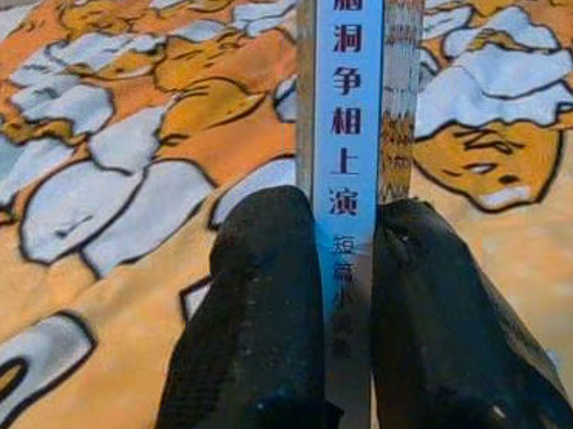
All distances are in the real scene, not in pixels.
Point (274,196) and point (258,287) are 0.02 meters apart.
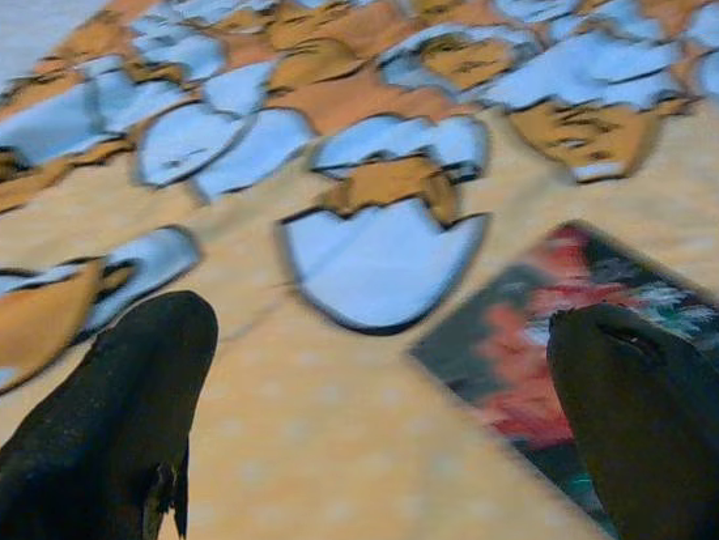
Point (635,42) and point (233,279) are 0.49 meters apart.
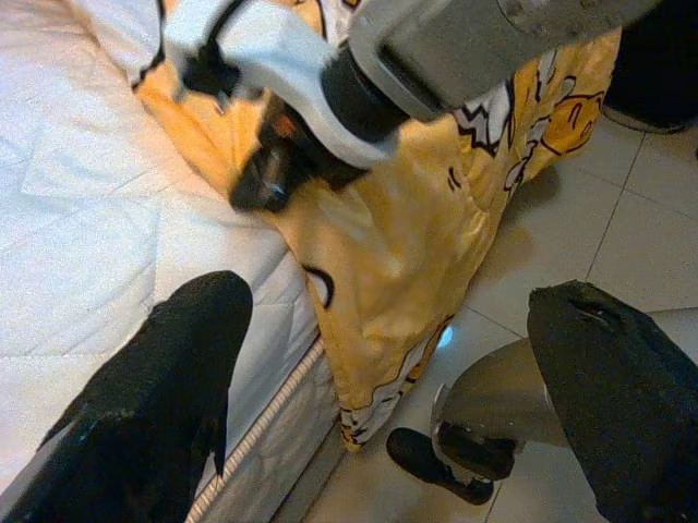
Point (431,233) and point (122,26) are 0.30 meters apart.
